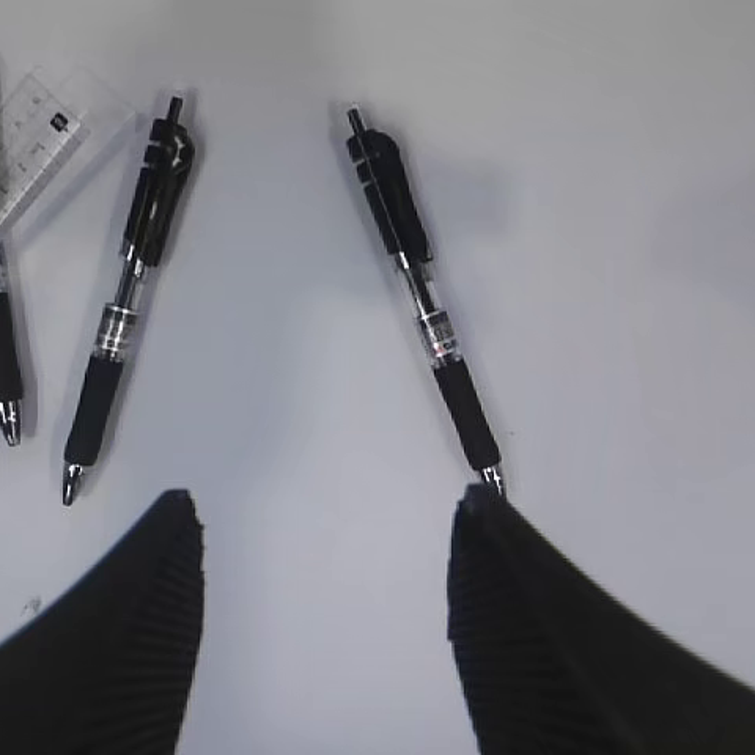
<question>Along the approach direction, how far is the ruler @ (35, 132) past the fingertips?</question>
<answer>172 mm</answer>
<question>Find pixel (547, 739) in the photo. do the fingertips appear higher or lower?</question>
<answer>higher</answer>
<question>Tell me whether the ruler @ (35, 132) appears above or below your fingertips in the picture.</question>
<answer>above</answer>
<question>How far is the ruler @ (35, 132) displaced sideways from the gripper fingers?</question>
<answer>left by 93 mm</answer>
